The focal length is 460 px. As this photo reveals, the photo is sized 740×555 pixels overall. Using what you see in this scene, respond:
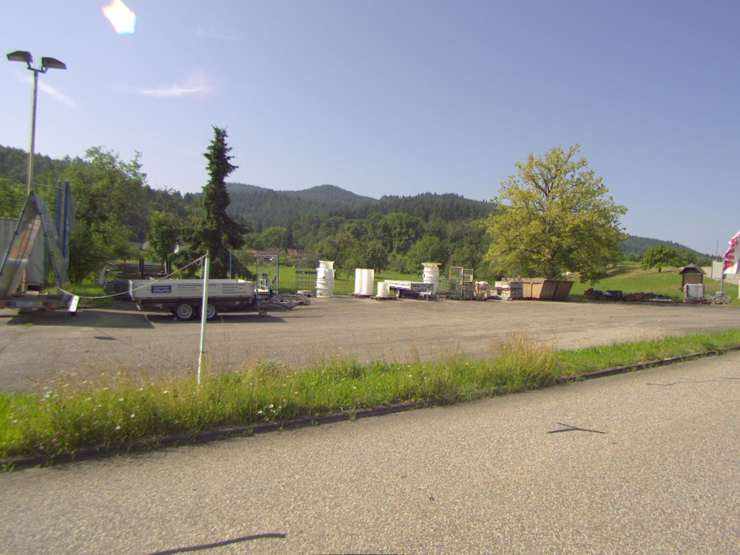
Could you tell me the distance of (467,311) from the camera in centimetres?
1803

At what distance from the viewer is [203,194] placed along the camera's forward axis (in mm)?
23935

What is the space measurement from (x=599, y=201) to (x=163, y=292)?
29.7 meters

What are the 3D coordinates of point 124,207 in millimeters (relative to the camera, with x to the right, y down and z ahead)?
(-17392, -4757, 32033)

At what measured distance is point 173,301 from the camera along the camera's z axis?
39.3 ft

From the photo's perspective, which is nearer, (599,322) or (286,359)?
(286,359)

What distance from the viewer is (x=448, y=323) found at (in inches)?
543

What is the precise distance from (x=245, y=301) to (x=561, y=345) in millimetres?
8675

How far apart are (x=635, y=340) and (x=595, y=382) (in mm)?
4634

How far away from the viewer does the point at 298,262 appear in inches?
981

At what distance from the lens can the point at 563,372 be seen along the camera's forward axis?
7.54 meters

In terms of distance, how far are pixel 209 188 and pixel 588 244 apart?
2482 centimetres

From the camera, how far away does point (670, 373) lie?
7874mm

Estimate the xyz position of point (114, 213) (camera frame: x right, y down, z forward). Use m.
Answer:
(-21.49, -5.14, 38.06)

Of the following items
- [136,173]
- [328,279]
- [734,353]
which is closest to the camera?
[734,353]

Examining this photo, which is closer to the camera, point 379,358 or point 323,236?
point 379,358

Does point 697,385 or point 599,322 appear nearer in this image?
point 697,385

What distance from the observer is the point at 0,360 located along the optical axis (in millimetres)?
6529

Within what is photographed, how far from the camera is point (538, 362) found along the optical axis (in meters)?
7.30

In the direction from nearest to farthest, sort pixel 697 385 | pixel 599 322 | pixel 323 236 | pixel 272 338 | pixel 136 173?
1. pixel 697 385
2. pixel 272 338
3. pixel 599 322
4. pixel 136 173
5. pixel 323 236

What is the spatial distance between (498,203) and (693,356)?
2515 centimetres

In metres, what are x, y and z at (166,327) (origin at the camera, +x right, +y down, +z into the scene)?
(-4.64, 1.09, 10.34)

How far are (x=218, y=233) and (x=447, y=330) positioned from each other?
1620cm
